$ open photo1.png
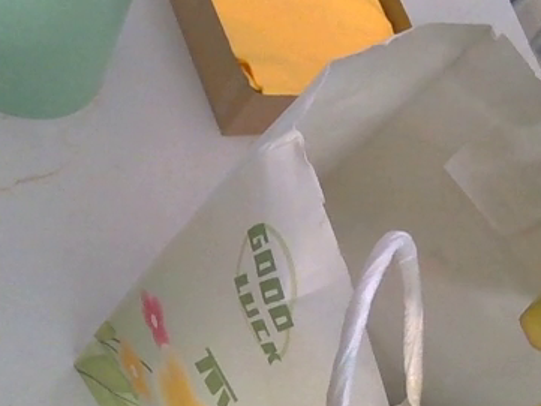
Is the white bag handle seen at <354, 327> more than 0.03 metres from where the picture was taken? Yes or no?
yes
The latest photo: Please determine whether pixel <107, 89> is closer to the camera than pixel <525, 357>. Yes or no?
no
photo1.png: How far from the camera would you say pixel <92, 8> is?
0.335 metres
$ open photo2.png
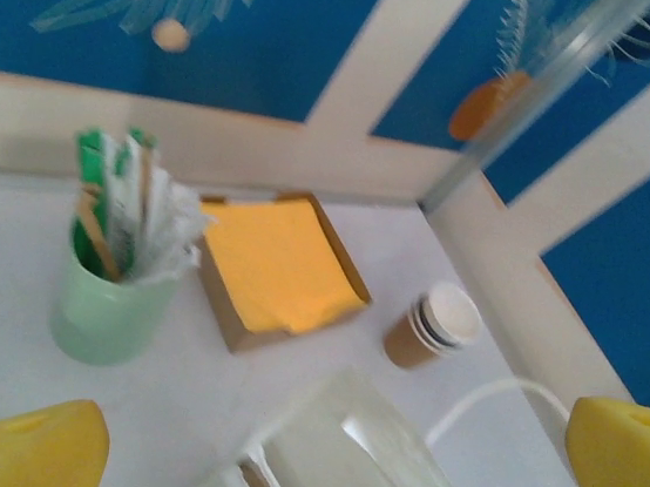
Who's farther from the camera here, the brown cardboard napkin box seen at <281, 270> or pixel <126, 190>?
the brown cardboard napkin box seen at <281, 270>
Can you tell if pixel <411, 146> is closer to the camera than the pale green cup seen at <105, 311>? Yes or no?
no
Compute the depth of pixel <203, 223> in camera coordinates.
0.372 metres
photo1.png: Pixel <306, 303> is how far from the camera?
0.141 metres
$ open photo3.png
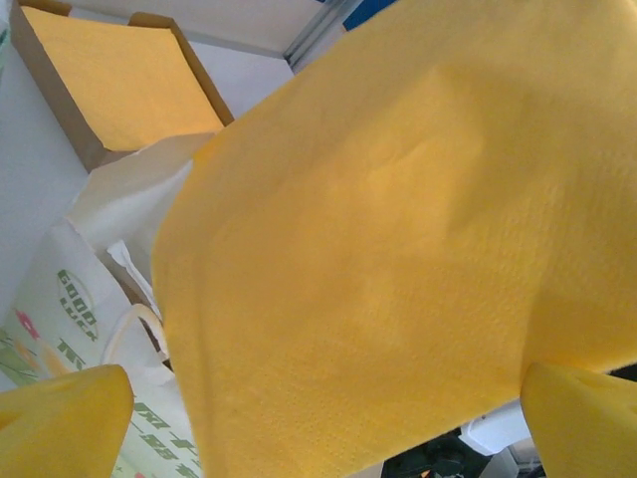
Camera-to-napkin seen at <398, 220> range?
0.109 metres
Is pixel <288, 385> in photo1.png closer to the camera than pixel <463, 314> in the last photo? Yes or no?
no
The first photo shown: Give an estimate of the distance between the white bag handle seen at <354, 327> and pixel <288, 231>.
0.066 metres
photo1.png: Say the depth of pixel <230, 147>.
0.471 metres
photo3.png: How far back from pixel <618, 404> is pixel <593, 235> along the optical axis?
0.021 metres
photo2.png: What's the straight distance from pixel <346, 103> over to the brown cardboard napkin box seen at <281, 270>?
0.274 metres
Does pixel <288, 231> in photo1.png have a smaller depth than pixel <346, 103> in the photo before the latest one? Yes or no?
yes
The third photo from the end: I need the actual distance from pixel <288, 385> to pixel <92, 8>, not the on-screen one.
0.256 metres
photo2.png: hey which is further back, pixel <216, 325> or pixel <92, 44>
pixel <216, 325>
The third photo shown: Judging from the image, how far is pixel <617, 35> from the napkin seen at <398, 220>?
0.068 metres
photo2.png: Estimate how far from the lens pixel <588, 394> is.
0.766 metres
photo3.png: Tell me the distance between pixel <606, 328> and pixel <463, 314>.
0.030 metres
